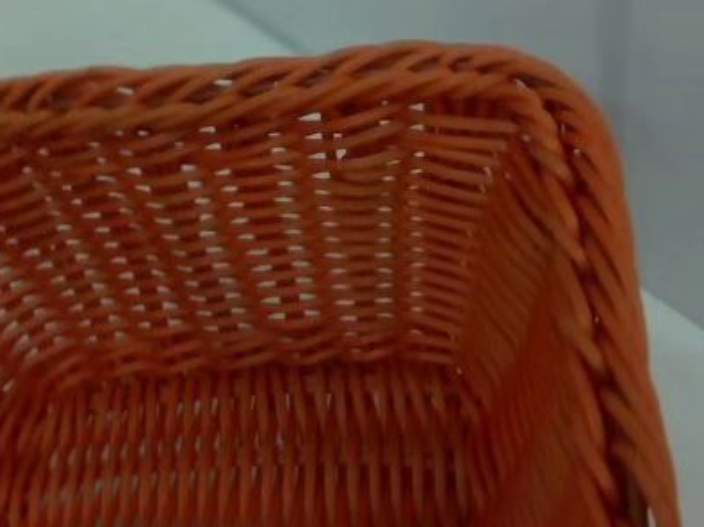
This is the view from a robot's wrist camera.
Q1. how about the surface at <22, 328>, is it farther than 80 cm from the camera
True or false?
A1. False.

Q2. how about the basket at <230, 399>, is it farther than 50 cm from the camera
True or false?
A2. False.

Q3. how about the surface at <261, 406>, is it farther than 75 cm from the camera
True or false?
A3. False.

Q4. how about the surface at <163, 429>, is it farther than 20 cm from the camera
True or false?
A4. True.

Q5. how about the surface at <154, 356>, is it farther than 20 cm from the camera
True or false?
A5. True.

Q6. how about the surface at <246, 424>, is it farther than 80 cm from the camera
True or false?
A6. False.

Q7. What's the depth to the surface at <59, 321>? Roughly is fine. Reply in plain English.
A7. Estimated at 36 cm.

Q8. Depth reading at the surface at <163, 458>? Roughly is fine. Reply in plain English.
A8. About 36 cm.

